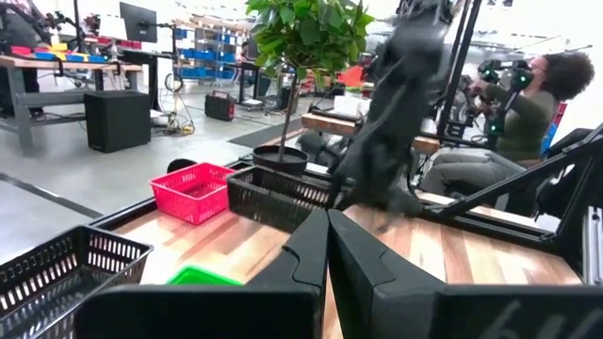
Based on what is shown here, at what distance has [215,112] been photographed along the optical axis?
16.234 ft

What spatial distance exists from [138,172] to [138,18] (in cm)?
207.9

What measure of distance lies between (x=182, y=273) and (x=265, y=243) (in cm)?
20.0

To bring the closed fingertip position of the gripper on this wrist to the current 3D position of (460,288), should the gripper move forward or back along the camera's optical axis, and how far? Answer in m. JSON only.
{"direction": "back", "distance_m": 0.075}

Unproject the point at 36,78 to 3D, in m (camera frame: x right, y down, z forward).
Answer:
(-2.631, -0.920, 2.968)

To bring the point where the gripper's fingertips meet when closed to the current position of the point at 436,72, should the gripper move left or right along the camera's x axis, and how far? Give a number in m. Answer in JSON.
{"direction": "right", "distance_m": 0.156}

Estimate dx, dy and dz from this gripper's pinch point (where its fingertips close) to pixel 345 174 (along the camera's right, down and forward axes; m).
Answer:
(0.045, -0.016, 0.299)

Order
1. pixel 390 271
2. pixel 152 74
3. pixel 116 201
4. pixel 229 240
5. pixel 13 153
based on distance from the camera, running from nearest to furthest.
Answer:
pixel 390 271 < pixel 229 240 < pixel 116 201 < pixel 13 153 < pixel 152 74

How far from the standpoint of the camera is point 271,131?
462.3 centimetres

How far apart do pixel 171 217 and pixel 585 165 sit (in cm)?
78.9

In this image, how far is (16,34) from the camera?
2750 millimetres

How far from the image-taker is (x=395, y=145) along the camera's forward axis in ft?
1.257

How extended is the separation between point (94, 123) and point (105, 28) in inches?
44.65

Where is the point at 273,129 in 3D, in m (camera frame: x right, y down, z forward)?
(-0.462, -0.657, 4.714)

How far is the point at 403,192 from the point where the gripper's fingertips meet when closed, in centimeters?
31.2

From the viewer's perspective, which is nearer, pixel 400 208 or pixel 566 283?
pixel 400 208

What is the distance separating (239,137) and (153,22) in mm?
1757

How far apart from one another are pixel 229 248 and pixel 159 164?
2.759 meters

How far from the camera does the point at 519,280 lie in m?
0.521

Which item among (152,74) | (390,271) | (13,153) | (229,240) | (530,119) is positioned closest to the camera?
(390,271)

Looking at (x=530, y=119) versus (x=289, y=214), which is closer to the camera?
(x=289, y=214)

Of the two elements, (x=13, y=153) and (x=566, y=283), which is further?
(x=13, y=153)

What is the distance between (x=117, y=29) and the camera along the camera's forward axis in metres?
3.347

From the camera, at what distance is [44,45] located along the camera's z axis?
292.3 cm

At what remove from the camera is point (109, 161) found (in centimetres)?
281.3

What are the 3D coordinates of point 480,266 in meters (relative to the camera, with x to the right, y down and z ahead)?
(0.320, 0.169, 0.545)

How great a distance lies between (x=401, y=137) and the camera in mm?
383
